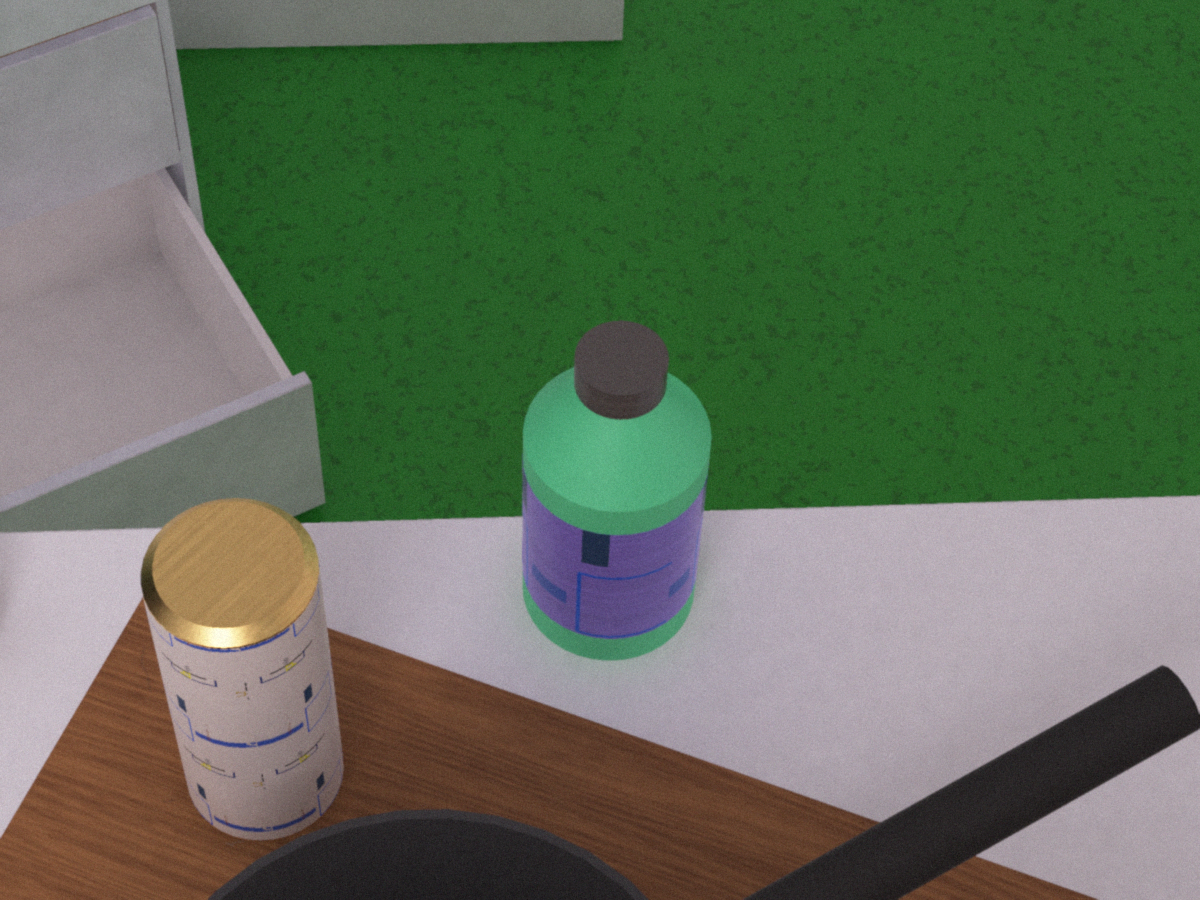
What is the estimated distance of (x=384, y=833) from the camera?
0.716m

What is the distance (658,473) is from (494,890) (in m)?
0.143

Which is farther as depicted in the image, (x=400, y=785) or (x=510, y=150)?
(x=510, y=150)

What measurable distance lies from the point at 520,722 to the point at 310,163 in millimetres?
1279

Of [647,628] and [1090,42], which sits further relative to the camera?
[1090,42]

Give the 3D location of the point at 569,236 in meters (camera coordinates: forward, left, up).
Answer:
(2.014, 0.026, 0.179)

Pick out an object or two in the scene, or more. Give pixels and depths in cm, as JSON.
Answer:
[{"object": "can", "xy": [246, 665], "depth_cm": 71.3}]

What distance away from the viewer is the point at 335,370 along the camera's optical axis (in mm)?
1925

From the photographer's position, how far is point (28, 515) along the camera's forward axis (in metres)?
1.661

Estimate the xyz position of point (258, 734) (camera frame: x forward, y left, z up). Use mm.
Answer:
(747, 106, -88)

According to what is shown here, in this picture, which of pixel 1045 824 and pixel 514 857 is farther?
pixel 1045 824

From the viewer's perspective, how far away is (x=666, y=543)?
80.4 centimetres

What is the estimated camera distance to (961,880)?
809 mm

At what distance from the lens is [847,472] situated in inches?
74.06

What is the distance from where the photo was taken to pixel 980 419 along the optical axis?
1915 millimetres

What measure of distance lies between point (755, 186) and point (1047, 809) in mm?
1386

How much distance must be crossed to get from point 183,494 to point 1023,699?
0.993m

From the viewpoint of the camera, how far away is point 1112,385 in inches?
76.32
